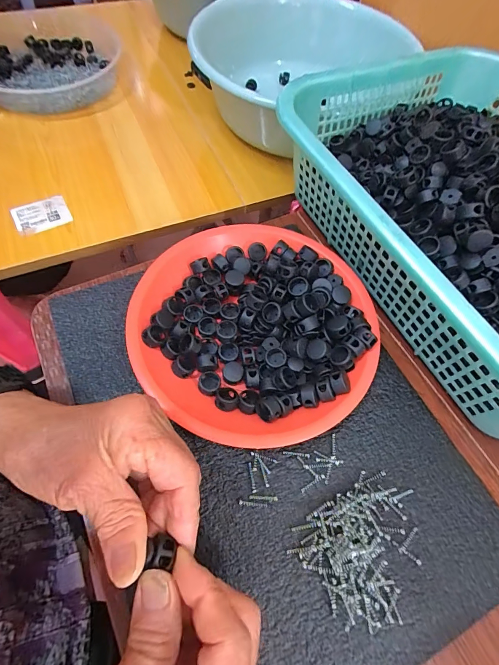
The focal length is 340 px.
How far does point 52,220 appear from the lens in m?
0.396

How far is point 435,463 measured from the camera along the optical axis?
253mm

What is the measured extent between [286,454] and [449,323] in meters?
0.149

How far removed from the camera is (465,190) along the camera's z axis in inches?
10.15

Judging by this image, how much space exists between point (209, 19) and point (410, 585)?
2.190 ft

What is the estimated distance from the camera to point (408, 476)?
247 millimetres

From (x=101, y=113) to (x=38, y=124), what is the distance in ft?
0.288

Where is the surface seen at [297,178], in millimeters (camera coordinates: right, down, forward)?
(50, -159, 349)

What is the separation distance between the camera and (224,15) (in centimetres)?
49.1

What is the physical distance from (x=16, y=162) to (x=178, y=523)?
59.9 cm

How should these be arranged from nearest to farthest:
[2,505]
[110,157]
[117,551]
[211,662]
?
[211,662] → [117,551] → [2,505] → [110,157]

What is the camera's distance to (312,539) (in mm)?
223

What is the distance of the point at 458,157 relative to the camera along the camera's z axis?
27.2 centimetres

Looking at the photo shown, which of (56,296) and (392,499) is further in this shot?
(56,296)

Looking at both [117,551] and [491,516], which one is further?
[491,516]

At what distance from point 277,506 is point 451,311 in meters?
0.177

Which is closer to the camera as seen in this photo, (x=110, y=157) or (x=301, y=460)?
(x=301, y=460)

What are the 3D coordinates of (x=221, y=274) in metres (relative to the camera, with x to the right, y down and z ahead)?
(-0.025, -0.052, 0.305)

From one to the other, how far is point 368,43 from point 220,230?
0.505 metres

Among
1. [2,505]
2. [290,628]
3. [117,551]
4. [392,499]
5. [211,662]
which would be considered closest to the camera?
[211,662]

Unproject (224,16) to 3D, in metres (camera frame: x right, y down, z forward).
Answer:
(-0.037, -0.458, 0.489)

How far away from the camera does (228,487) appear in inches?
9.29

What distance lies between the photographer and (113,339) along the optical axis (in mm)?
281
